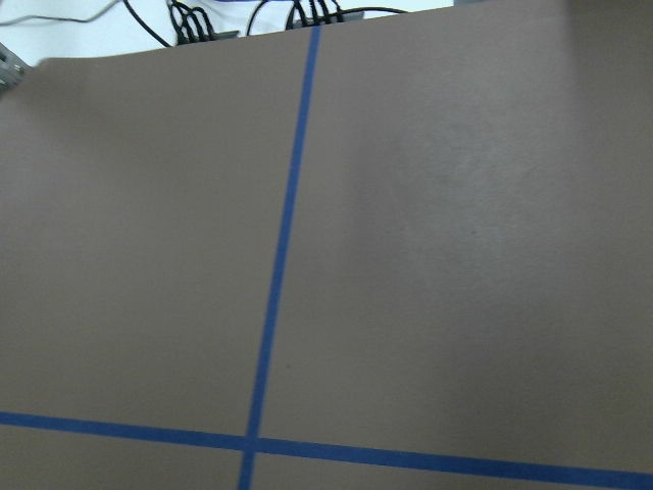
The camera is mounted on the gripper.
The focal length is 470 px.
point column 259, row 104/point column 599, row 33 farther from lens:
Point column 259, row 104
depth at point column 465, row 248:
0.36 m
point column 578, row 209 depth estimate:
0.35 m
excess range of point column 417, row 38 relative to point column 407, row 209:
0.07 m
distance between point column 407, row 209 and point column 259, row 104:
0.21 m
